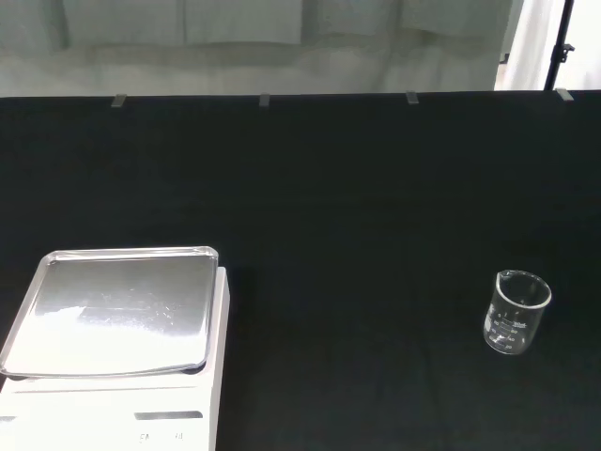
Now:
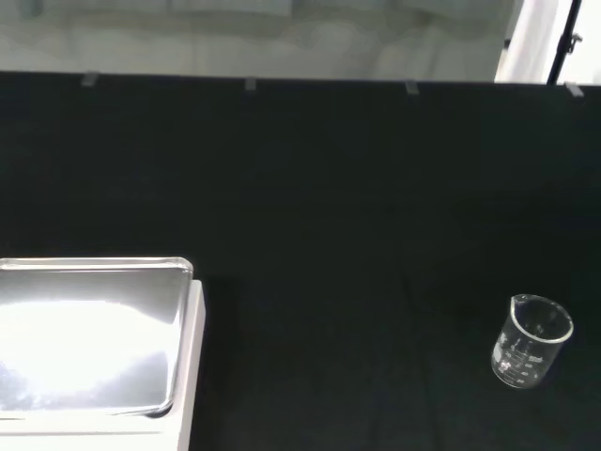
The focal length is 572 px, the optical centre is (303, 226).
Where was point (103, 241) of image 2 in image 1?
[139, 240]
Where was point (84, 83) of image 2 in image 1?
[113, 105]
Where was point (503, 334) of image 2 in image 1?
[491, 305]
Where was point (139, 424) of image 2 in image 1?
[177, 380]
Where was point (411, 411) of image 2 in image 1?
[412, 374]
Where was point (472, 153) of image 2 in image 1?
[469, 155]
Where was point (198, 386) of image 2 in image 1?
[225, 357]
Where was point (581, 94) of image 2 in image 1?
[571, 98]
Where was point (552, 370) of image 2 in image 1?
[537, 337]
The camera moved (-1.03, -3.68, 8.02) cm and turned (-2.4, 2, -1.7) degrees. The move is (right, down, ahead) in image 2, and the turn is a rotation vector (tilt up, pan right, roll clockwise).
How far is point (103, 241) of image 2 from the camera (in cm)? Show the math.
In image 1: (139, 240)
Lens distortion: small
With the camera's turn undone = (139, 240) rotated by (2.4, -2, 1.7) degrees = (117, 211)
Disparity in y = 211 − 241 = -30 px
Pixels from centre = 211 − 226 = -15 px
Depth = (focal length × move down − pixels from centre × move ahead) / disparity = (572 × (-3.68) − (-15) × 8.02) / (-30) = (-2104.96 − (-120.3)) / (-30) = -1984.66 / (-30) = 66.2 cm
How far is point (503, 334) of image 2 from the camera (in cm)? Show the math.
In image 1: (491, 305)
Lens distortion: small
With the camera's turn undone = (491, 305) rotated by (2.4, -2, 1.7) degrees = (466, 285)
Disparity in y = 285 − 334 = -49 px
Pixels from centre = 285 − 226 = 59 px
Depth = (focal length × move down − pixels from centre × move ahead) / disparity = (572 × (-3.68) − 59 × 8.02) / (-49) = (-2104.96 − 473.18) / (-49) = -2578.14 / (-49) = 52.6 cm
